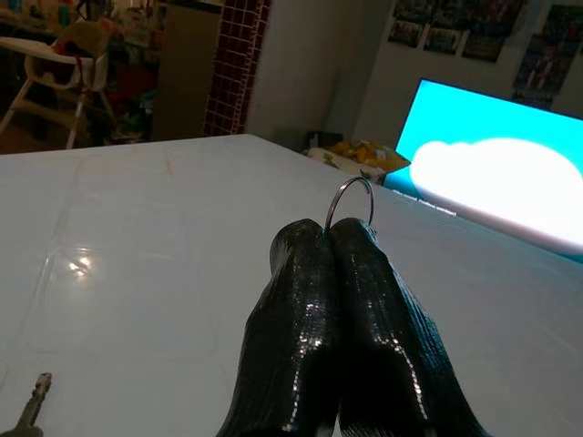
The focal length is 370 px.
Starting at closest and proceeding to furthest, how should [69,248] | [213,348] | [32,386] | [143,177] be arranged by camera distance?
[32,386]
[213,348]
[69,248]
[143,177]

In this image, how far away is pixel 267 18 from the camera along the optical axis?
1.332 m

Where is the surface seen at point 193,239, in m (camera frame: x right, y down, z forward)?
(-0.094, 0.023, 0.356)

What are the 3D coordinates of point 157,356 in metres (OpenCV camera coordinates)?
(-0.079, 0.082, 0.217)

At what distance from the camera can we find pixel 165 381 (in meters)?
0.203

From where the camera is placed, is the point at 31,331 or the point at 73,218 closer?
the point at 31,331

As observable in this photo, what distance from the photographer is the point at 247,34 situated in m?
1.308

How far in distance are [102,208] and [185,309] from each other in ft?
0.567

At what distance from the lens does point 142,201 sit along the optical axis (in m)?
0.404

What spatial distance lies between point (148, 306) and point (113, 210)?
0.153 metres

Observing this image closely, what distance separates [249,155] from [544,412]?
58.1cm

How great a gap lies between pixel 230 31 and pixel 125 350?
1.349 meters

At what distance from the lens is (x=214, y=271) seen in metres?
0.317

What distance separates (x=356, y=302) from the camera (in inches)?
2.57

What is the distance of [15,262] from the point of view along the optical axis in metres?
0.260

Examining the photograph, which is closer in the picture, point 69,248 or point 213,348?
point 213,348

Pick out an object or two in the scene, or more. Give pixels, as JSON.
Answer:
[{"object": "thin silver wire ring", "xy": [351, 201]}]

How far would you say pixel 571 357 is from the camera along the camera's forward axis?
352 millimetres
